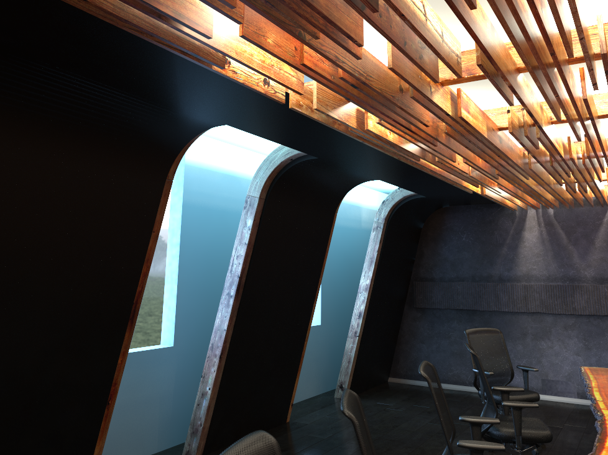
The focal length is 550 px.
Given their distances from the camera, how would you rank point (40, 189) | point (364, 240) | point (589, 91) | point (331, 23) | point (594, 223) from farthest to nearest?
point (364, 240) > point (594, 223) > point (40, 189) > point (589, 91) > point (331, 23)

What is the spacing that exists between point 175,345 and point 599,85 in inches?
203

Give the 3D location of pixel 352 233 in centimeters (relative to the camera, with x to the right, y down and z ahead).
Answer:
(91, 9, 1033)

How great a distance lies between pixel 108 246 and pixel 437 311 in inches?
267

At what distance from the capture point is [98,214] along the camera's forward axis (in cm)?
420

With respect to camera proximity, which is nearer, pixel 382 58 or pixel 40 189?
pixel 40 189

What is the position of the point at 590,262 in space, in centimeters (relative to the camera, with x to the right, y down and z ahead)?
(443, 54, 856)

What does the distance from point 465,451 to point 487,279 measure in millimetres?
3678

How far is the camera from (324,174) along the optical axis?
6.30m

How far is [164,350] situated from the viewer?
628cm

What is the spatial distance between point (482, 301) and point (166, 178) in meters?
6.48

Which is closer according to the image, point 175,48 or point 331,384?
point 175,48

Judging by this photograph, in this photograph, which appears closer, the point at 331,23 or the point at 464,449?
the point at 331,23

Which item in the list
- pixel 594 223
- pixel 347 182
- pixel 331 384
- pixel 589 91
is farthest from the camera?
pixel 331 384

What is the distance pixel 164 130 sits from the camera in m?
4.26

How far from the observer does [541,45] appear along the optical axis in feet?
8.78

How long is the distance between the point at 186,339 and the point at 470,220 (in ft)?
17.7

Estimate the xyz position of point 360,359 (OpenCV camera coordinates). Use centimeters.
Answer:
(88, 204, 893)

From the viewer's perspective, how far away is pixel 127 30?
7.68 feet

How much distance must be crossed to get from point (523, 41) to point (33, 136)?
120 inches

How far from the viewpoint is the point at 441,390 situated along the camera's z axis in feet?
14.4

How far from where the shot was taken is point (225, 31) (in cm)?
258

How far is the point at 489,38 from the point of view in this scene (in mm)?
2565
